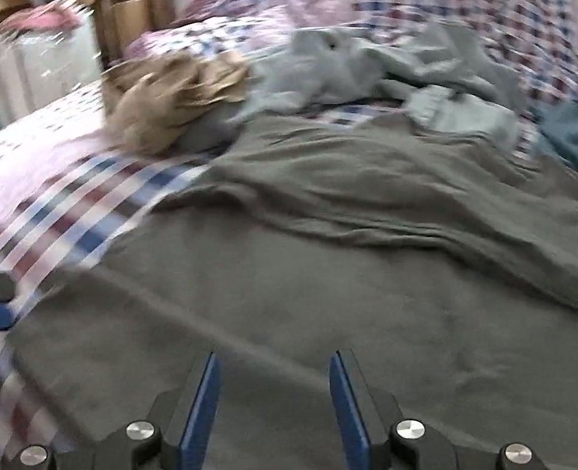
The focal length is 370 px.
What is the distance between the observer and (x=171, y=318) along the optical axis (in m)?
0.198

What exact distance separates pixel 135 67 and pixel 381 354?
0.550 m

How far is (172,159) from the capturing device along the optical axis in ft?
1.259

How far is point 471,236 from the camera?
216 mm

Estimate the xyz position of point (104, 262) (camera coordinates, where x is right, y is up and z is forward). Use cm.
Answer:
(-13.4, -1.8, 24.4)

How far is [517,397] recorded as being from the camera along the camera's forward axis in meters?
0.148

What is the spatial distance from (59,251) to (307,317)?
21.7 cm

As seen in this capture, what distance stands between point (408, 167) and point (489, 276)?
102mm

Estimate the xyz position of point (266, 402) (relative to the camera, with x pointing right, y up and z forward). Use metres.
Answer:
(-0.010, -0.075, 0.153)

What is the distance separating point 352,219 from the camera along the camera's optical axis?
248mm

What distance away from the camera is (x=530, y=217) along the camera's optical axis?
0.267 m

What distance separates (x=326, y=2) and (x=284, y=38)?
17.4 cm

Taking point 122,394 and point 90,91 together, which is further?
point 90,91

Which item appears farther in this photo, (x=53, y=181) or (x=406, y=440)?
(x=53, y=181)

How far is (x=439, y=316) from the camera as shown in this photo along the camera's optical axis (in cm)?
18.8

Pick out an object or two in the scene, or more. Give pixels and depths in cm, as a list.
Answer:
- gray garment (403, 280): 20.7 cm

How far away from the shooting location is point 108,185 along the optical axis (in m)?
0.335

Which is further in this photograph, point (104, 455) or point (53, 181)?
point (53, 181)
